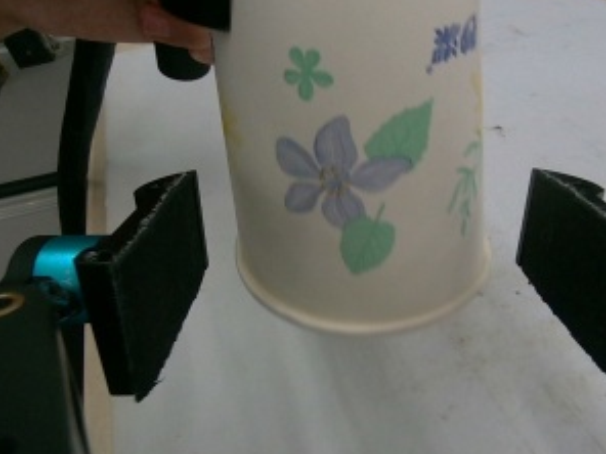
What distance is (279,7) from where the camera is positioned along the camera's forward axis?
90 millimetres

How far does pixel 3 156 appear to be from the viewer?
1.609 metres

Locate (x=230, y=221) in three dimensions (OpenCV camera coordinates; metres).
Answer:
(-0.041, -0.003, 0.257)

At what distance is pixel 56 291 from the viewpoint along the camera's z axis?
81mm

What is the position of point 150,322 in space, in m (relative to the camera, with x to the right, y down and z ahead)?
(-0.028, 0.017, 0.083)

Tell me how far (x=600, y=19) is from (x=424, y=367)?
0.419 m

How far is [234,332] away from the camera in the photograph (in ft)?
0.667

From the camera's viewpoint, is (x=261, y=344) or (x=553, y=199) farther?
(x=261, y=344)

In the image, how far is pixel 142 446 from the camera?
0.563 ft

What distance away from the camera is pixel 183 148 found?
1.041 ft

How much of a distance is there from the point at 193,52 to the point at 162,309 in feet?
0.452

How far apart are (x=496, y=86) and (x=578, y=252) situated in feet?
0.953

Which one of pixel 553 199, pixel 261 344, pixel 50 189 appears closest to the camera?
pixel 553 199

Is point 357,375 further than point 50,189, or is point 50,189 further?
point 50,189

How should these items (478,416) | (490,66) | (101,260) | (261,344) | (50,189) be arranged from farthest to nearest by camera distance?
1. (50,189)
2. (490,66)
3. (261,344)
4. (478,416)
5. (101,260)

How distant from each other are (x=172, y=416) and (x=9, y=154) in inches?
69.97

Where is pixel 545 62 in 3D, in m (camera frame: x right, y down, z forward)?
(0.202, -0.138, 0.357)

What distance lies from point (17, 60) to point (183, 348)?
2.526 meters

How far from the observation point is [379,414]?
0.169 meters

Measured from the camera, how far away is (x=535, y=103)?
313mm

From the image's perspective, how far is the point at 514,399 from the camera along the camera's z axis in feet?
0.545

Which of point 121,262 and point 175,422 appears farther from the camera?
point 175,422

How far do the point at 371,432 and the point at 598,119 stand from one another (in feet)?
0.867
